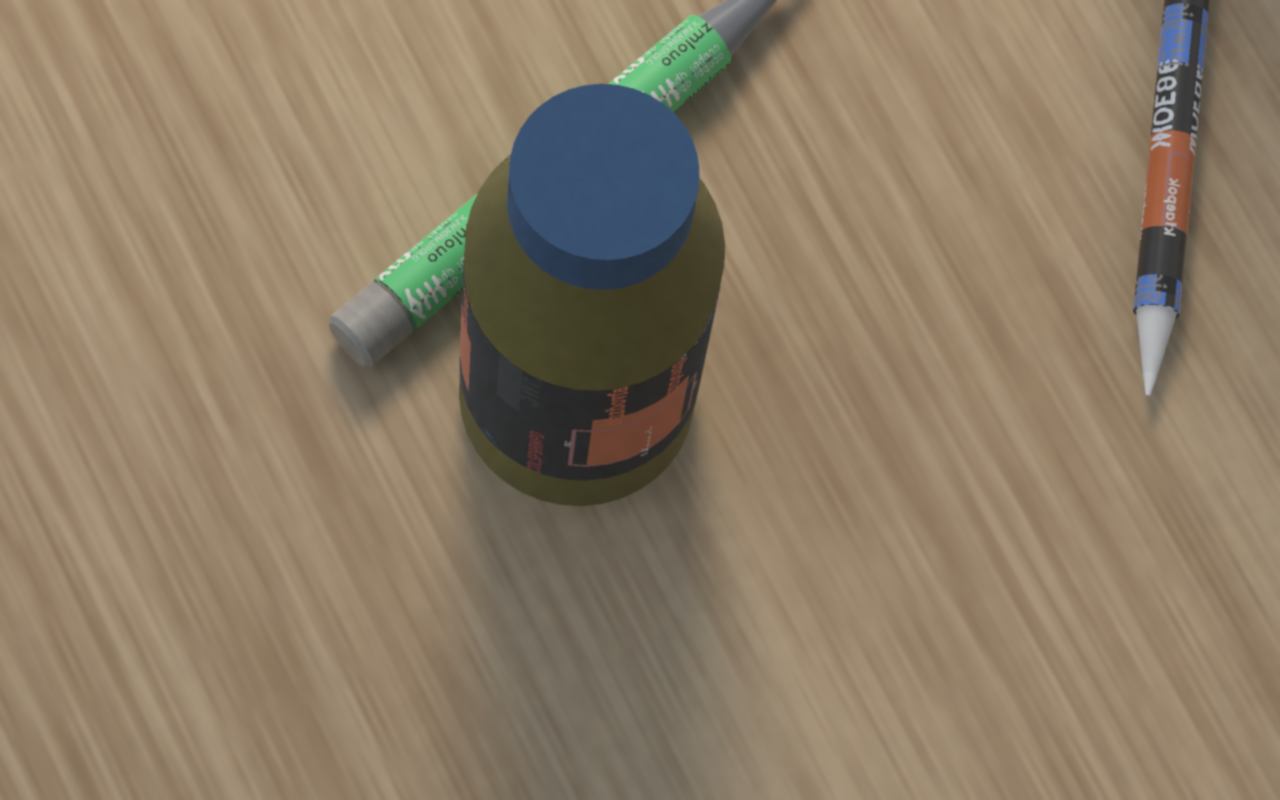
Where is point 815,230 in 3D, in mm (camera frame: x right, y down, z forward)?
(33, -31, 724)

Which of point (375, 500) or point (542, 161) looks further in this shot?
point (375, 500)

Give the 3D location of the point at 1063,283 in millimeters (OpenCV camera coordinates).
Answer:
(79, -22, 723)

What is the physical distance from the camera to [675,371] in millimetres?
651

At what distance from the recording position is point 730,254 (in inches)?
28.39

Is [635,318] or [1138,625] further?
[1138,625]

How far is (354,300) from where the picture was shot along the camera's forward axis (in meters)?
0.703

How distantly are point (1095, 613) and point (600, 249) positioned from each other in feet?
0.471

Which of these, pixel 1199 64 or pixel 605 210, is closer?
pixel 605 210

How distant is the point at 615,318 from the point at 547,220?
25 millimetres

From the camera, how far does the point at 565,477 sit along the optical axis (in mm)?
688

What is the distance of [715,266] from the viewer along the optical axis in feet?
2.095

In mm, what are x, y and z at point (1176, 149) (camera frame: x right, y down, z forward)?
(100, -47, 724)

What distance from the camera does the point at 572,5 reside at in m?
0.736

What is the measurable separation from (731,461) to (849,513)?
23 mm

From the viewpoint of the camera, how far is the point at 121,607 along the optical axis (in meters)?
0.692

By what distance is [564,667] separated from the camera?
693 mm

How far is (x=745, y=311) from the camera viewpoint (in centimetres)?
71.8

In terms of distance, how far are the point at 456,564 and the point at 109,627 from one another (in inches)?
2.46

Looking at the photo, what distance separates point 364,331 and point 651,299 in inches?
3.54

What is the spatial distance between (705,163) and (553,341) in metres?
0.105
